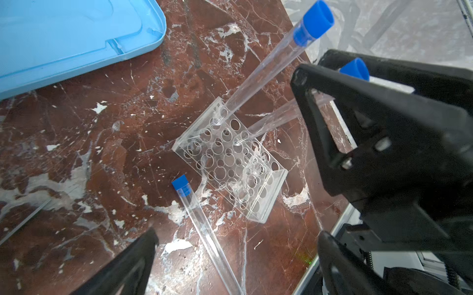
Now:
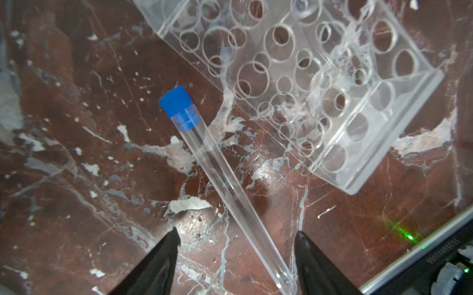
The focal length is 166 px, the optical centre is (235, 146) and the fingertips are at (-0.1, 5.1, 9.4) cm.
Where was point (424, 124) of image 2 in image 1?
[295, 191]
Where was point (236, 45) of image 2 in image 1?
[209, 155]
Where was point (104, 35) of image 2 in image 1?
[145, 149]
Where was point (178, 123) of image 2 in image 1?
[180, 193]
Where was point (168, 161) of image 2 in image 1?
[168, 216]
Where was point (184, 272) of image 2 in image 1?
out of view
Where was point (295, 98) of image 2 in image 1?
[236, 179]
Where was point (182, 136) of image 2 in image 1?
[181, 200]
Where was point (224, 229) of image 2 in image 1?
[199, 262]
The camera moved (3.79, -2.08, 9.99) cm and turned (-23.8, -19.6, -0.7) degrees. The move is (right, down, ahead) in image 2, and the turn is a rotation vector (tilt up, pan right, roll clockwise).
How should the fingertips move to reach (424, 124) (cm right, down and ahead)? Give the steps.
Same point in image 1: (295, 191)
Lens distortion: small
With the camera's turn undone = (295, 191) rotated by (23.8, 19.6, 0.7) degrees = (369, 123)
Disparity in x = 369 - 424 = -55 px
Pixels from centre = 369 - 235 = 134 px
Depth = (focal length · move right - pixels from centre · move ahead) / disparity = (166 · 3.79 - 134 · 9.99) / (-55) = (629.14 - 1338.66) / (-55) = -709.52 / (-55) = 12.9 cm
Right of the camera = (x - centre x) · depth / focal length = (424 - 235) · 12.9 / 166 = 14.7 cm
Down from the camera = (y - centre y) · depth / focal length = (124 - 146) · 12.9 / 166 = -1.7 cm
From the fingertips = (right, down, depth) - fingertips = (14.7, -1.7, 12.9) - (-0.1, 5.1, 9.4) = (14.8, -6.8, 3.5) cm
Would closing now pinch that exact spot? no
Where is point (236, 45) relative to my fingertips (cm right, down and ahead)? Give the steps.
Same point in image 1: (209, 155)
Lens distortion: small, but non-square pixels can throw off triangulation
Depth ≈ 10.0 cm
Right of the camera ≈ 0.1 cm
Down from the camera ≈ -5.7 cm
From the fingertips = (right, down, depth) - fingertips = (0.1, -5.7, 10.0) - (-0.1, 5.1, 9.4) = (0.2, -10.8, 0.6) cm
Would closing now pinch that exact spot? no
